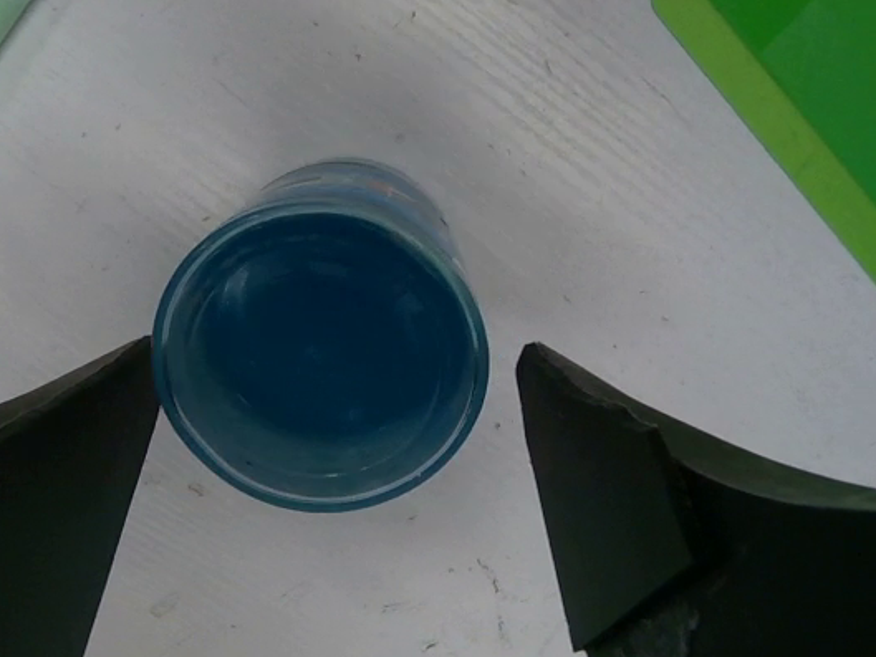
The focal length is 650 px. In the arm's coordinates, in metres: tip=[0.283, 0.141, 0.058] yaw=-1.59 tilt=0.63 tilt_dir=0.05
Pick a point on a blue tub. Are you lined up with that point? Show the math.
Blue tub: pixel (317, 333)
Spot straight below the gripper: (339, 356)
Gap right in the image ≈ -0.002 m
Gap up in the image ≈ 0.012 m
Image right, in the arm's axes = (cos(yaw), sin(yaw)) = (cos(-1.59), sin(-1.59)) = (-0.019, -1.000)
Image up, in the arm's axes = (-sin(yaw), cos(yaw)) = (1.000, -0.019)
Move = gap right · image right + gap up · image up = -0.002 · (-0.019, -1.000) + 0.012 · (1.000, -0.019) = (0.012, 0.002) m
Goal = tip + move = (0.283, 0.141) + (0.012, 0.002) = (0.295, 0.143) m
Length of the move = √(0.012² + 0.002²) = 0.012 m
Lined up (within 0.02 m)? 0.012 < 0.02, so yes
